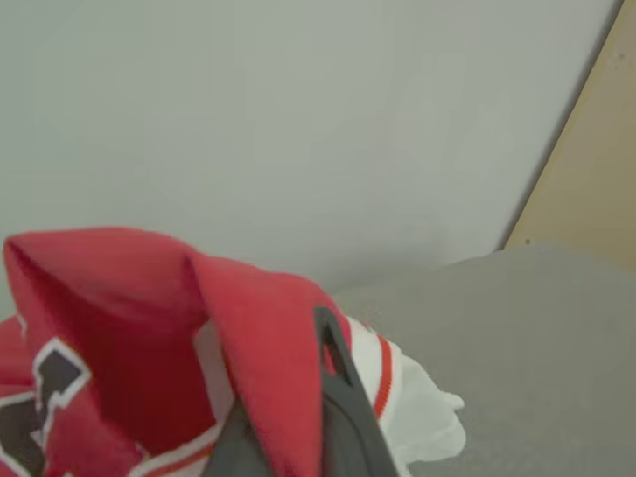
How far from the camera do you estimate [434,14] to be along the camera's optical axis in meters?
0.605

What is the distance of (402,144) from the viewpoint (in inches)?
27.02

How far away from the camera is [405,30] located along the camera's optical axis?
1.920ft

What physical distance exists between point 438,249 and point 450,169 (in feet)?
0.620

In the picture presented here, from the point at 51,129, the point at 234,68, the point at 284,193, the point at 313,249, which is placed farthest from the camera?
the point at 313,249

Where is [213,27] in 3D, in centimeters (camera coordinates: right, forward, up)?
(-10.3, 43.1, 20.2)

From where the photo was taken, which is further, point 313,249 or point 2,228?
point 313,249

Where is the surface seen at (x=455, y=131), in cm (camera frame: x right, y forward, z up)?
(22.5, 73.9, 17.6)

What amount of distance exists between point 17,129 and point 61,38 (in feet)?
0.276

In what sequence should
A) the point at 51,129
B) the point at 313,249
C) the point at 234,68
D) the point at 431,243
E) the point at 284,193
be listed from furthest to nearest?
1. the point at 431,243
2. the point at 313,249
3. the point at 284,193
4. the point at 234,68
5. the point at 51,129

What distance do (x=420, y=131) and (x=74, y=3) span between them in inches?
19.50

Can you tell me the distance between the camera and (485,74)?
705mm

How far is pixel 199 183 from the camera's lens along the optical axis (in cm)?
49.4

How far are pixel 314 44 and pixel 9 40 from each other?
0.981 feet

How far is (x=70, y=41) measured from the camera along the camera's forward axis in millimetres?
362

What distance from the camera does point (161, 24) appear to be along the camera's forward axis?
0.401 m

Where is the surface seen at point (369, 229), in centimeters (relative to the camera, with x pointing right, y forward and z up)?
(8.4, 73.3, 1.4)

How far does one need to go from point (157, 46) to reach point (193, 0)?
53 mm

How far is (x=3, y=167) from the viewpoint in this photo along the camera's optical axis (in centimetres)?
36.6

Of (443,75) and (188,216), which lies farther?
(443,75)

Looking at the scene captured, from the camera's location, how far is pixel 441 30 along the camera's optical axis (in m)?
0.623

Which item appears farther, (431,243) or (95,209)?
(431,243)

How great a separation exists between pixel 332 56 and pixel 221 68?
5.72 inches
